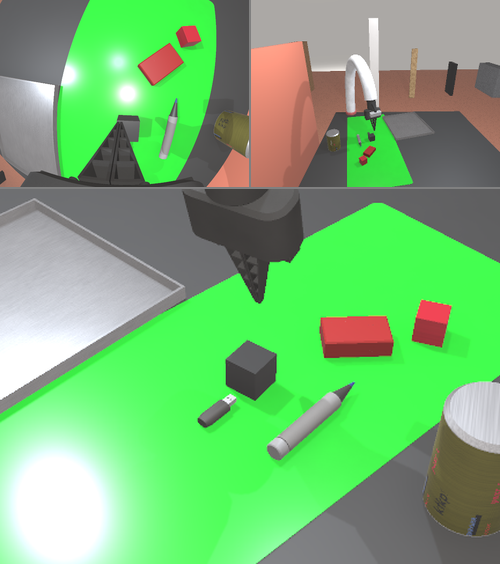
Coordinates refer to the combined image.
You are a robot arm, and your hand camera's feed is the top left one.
Q1. What left-right shift would put the TCP in line with the cube located at <130, 126> in inches? Just the number. Use signs: + is left.
A1. -0.5

Q2. What left-right shift would put the TCP in line with the marker located at <169, 132> in inches? Just the number. Use signs: + is left.
A2. -3.3

Q3. What left-right shift would put the TCP in line with the can located at <233, 131> in inches? Just the number. Positive means left.
A3. -8.1

